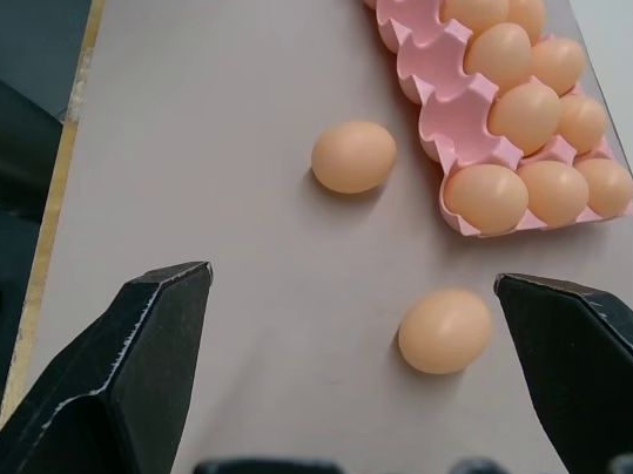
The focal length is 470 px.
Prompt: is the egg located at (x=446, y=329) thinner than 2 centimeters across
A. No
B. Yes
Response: A.

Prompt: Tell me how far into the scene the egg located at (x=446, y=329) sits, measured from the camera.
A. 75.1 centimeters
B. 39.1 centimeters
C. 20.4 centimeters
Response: C.

